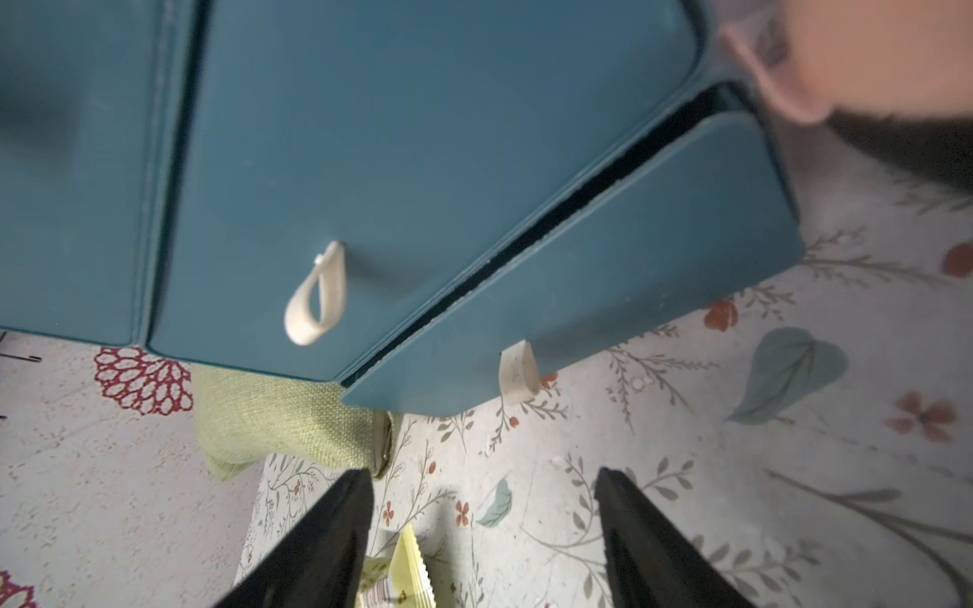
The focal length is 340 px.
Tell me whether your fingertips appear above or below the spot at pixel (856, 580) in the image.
above
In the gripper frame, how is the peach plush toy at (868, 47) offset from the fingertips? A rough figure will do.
right 0.06 m, up 0.10 m, forward 0.01 m
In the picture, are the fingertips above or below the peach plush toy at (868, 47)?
below
